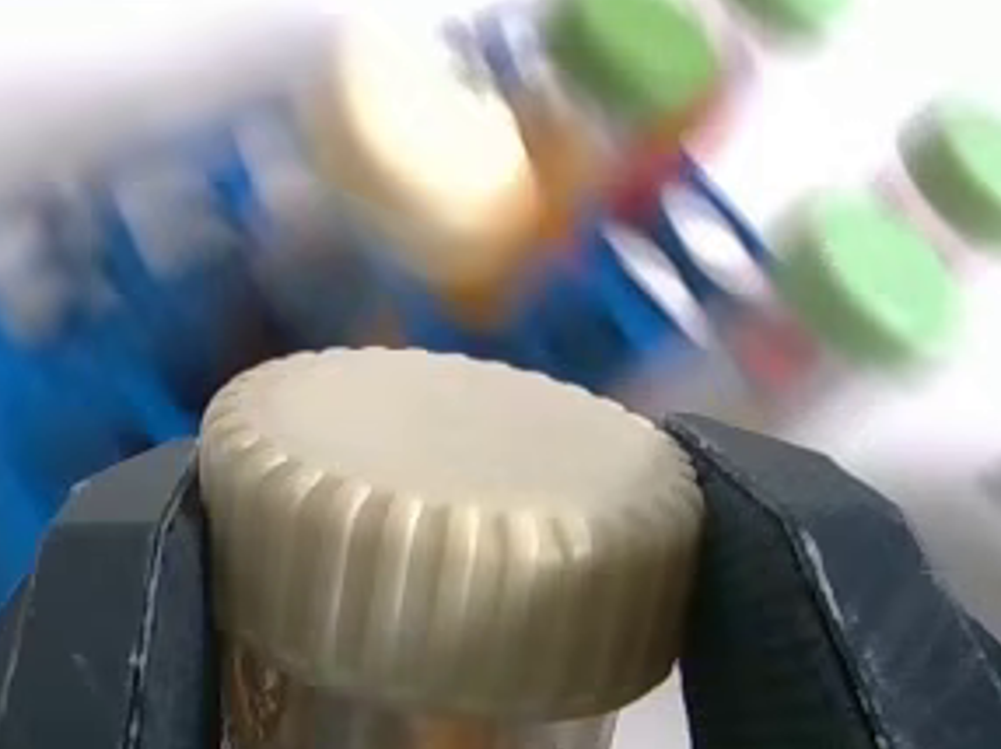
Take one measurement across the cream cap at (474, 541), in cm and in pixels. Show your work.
Real span ≈ 3.1 cm
Edges: (203, 483), (689, 587)
Span in pixels = √((689 - 203)² + (587 - 483)²) = 497 px
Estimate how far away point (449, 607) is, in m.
0.078
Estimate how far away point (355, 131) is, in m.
0.202
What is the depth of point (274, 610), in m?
0.083
